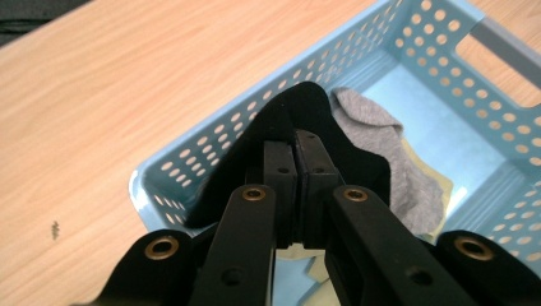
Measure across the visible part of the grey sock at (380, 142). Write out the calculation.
Actual size ≈ 14.4 cm
Edges: (347, 88), (434, 228)
Size in pixels = sqrt((434 - 347)^2 + (228 - 88)^2) = 165 px
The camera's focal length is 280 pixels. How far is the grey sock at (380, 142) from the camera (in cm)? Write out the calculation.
Distance = focal length * actual size / size in pixels = 280 * 14.4 / 165 = 24.4 cm
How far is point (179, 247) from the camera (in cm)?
6.1
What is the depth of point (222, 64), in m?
0.304
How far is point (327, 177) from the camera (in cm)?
8.5
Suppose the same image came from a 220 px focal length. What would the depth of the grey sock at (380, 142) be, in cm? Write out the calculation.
Distance = focal length * actual size / size in pixels = 220 * 14.4 / 165 = 19.2 cm
